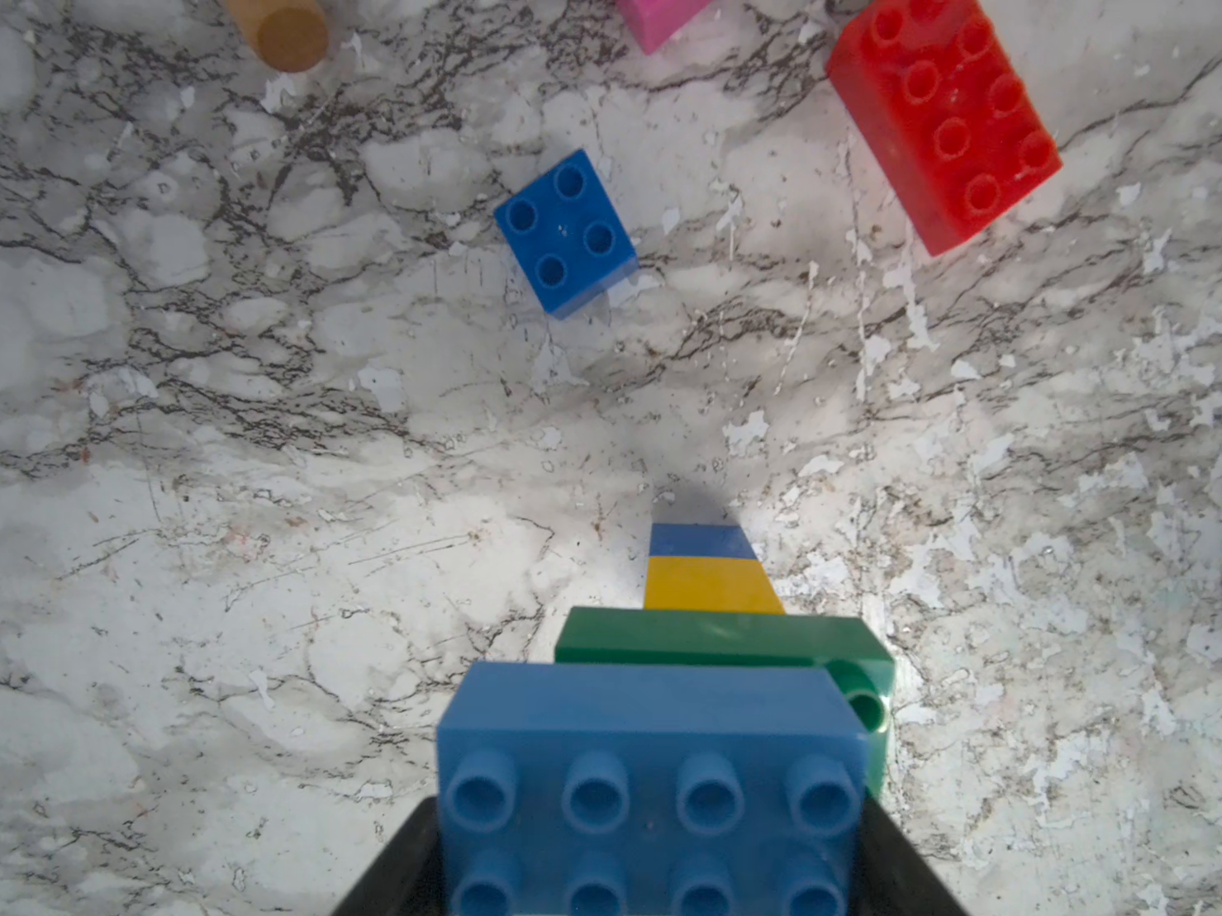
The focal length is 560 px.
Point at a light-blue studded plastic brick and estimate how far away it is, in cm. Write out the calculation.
Position in the image: (646, 790)
Edges: (439, 795), (860, 801)
Size in pixels = sqrt((860 - 439)^2 + (801 - 795)^2) = 421 px
Actual size ≈ 5.2 cm
Depth = focal length * actual size / size in pixels = 560 * 5.2 / 421 = 6.9 cm
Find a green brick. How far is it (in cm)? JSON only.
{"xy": [867, 658], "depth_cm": 9.9}
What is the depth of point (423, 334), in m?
0.191
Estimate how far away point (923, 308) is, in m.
0.182
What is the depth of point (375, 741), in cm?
22.2
